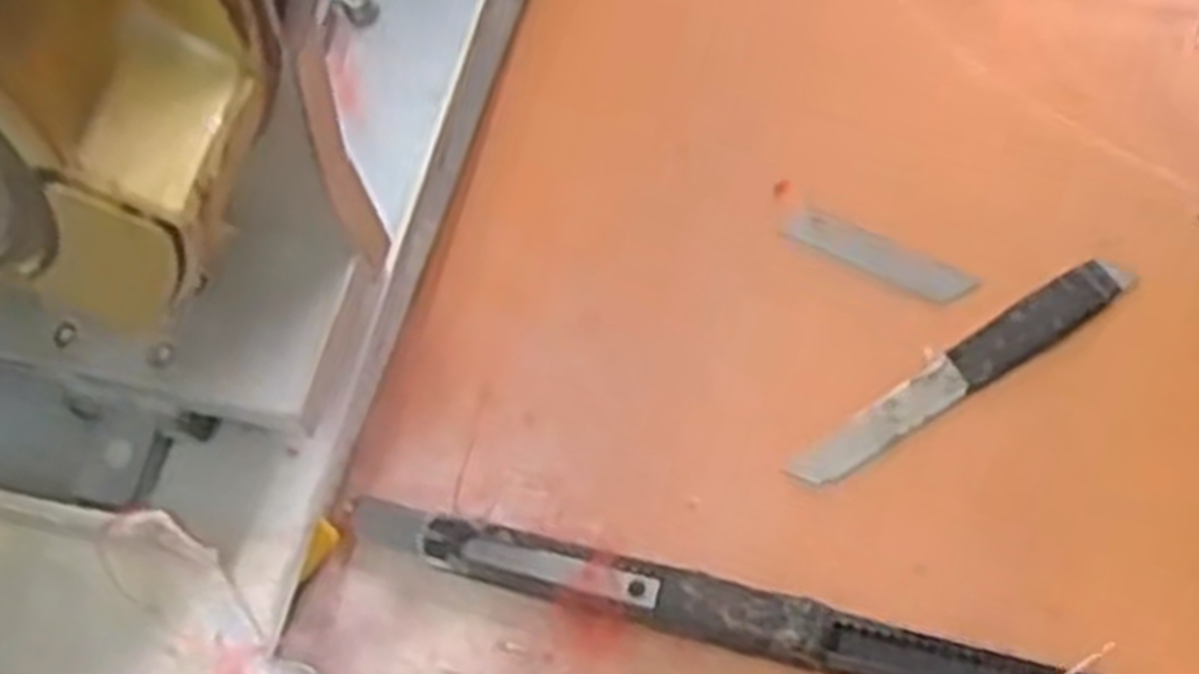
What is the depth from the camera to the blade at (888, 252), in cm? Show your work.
Edge pixels: (786, 216), (965, 294)
Real size parallel to the image plane ≈ 4.2 cm
Size in pixels = sqrt((965 - 786)^2 + (294 - 216)^2) = 195 px
Focal length ≈ 1260 px
Distance from the camera = focal length * real size / size in pixels = 1260 * 4.2 / 195 = 27.1 cm
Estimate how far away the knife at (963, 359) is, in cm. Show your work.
Edge pixels: (800, 480), (1119, 266)
Real size parallel to the image plane ≈ 7.7 cm
Size in pixels = sqrt((1119 - 800)^2 + (480 - 266)^2) = 384 px
Distance from the camera = focal length * real size / size in pixels = 1260 * 7.7 / 384 = 25.3 cm
